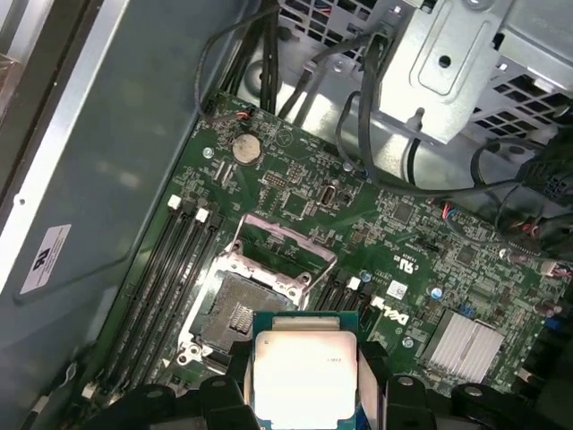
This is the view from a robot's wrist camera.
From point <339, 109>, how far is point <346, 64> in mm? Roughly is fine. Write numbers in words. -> thirty-three millimetres
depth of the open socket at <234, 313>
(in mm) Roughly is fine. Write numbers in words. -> two hundred sixty-two millimetres
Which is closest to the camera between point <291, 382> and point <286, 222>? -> point <291, 382>
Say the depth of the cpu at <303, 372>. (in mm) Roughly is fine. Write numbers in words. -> one hundred forty-two millimetres
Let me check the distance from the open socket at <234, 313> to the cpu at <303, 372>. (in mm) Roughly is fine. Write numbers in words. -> one hundred twenty-eight millimetres
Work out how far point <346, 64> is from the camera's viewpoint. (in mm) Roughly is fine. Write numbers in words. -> two hundred sixty-three millimetres
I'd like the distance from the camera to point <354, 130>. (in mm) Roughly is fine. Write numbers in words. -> two hundred seventy-one millimetres
